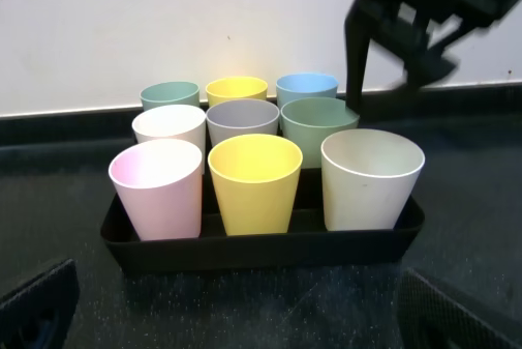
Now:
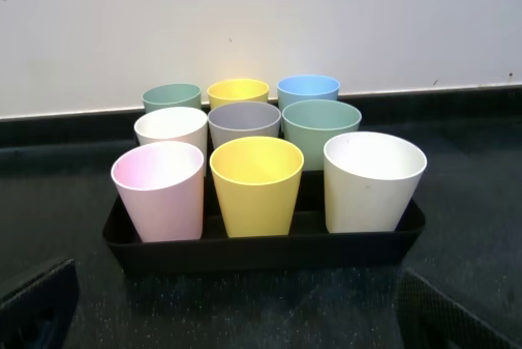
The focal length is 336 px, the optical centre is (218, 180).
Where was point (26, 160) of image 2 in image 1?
[23, 158]
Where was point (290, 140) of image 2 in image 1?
[289, 138]
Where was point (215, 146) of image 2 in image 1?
[213, 144]
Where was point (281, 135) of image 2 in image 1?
[280, 132]
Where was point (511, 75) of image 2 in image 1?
[510, 72]
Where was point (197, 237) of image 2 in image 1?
[196, 235]
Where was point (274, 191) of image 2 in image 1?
[272, 188]
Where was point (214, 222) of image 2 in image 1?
[213, 220]
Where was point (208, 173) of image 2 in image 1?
[206, 171]
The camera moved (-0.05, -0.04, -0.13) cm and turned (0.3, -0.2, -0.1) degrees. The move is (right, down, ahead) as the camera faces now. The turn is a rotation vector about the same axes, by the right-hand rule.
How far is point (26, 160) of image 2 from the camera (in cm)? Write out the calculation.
Same point in image 1: (23, 158)
Lens distortion: small
With the camera's turn undone = (23, 158) rotated by (-0.3, 0.2, 0.1) degrees = (25, 159)
Disparity in x = 25 - 26 = -1 px, too small to triangulate
Depth: about 48.8 cm
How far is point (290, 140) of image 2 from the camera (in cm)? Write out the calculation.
Same point in image 1: (289, 138)
Lens distortion: small
With the camera's turn undone = (289, 138) rotated by (-0.3, 0.2, 0.1) degrees = (290, 140)
Disparity in x = 290 - 290 = 0 px, too small to triangulate
Depth: about 32.8 cm
